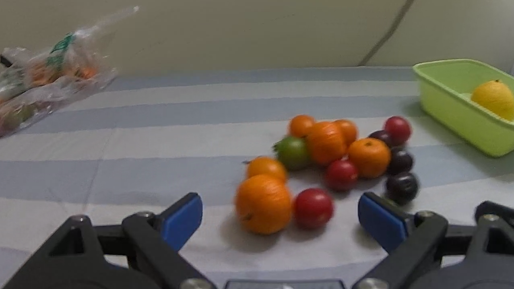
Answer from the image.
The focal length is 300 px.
When handing tools across in bottom-to-top image order, which of the green tomato at (291,151) or the red tomato at (313,209) passes over first?
Answer: the red tomato
Trimming the image from the top edge downward, which of the red tomato at (313,209) or the green tomato at (291,151) stays visible longer?
Answer: the red tomato
